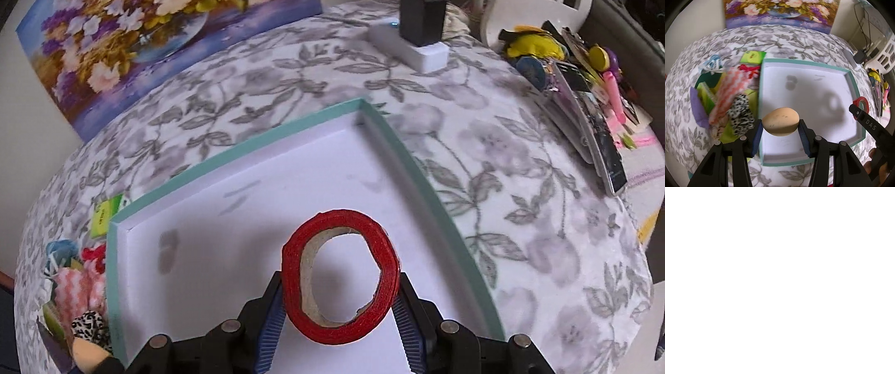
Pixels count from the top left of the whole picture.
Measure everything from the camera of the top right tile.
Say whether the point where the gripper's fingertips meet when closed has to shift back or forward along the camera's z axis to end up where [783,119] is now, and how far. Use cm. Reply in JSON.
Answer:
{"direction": "back", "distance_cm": 3.0}

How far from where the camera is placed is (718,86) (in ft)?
0.53

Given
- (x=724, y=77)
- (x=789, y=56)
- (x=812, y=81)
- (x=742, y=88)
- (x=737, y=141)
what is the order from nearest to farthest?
(x=737, y=141)
(x=724, y=77)
(x=742, y=88)
(x=812, y=81)
(x=789, y=56)

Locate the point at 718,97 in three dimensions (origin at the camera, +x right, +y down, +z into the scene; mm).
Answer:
(-120, -3, 145)

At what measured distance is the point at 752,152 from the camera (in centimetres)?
6.3

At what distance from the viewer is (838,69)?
0.23m

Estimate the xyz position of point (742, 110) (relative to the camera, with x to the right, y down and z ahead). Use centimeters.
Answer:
(-6.4, 2.0, 14.4)

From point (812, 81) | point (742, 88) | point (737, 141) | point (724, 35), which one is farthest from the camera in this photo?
point (724, 35)

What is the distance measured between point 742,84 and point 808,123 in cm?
16.8

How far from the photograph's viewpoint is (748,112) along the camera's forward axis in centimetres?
16.1

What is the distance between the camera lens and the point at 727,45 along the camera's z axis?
0.26 meters

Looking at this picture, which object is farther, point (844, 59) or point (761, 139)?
point (844, 59)

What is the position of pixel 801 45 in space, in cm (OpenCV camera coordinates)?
(8.2, -19.7, 28.0)

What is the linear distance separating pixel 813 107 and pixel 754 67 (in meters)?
0.17

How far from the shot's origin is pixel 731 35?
28.9 centimetres

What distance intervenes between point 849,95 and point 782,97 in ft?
0.72

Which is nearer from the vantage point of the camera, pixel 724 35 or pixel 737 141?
pixel 737 141

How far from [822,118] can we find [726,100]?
212 millimetres

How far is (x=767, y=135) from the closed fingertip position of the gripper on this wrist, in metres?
0.06

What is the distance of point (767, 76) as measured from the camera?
215 mm

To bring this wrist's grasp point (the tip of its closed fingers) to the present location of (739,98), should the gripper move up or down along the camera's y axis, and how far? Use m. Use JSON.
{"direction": "up", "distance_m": 0.036}

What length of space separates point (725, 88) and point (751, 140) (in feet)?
0.39

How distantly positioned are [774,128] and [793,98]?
4.38 inches

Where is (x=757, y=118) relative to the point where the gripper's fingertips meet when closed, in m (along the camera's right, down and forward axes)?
(-0.045, 0.006, 0.046)

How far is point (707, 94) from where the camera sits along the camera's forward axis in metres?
0.14

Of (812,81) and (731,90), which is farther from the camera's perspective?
(812,81)

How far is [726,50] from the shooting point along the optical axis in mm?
238
